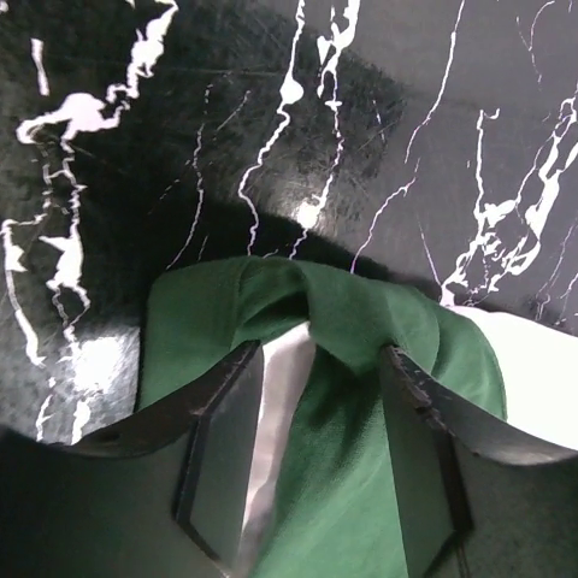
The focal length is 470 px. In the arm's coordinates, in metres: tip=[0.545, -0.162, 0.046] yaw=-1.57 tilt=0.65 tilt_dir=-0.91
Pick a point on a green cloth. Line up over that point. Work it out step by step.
Green cloth: pixel (344, 542)
Spot straight below the gripper: (320, 353)
Offset right in the picture: about 0.030 m
Offset up in the picture: about -0.147 m
Picture right, in the arm's axes = (cos(yaw), sin(yaw)) = (cos(-1.57), sin(-1.57)) = (0.001, -1.000)
Picture up, in the arm's axes = (-sin(yaw), cos(yaw)) = (1.000, 0.001)
Move = offset right * picture right + offset up * picture up = 0.030 * (0.001, -1.000) + (-0.147) * (1.000, 0.001) = (-0.147, -0.030) m
Target = tip + move = (0.545, -0.162) + (-0.147, -0.030) = (0.398, -0.192) m
Distance to move = sqrt((-0.147)^2 + (-0.030)^2) = 0.150 m
Lined up to begin with (within 0.02 m)? 0.150 >= 0.02, so no
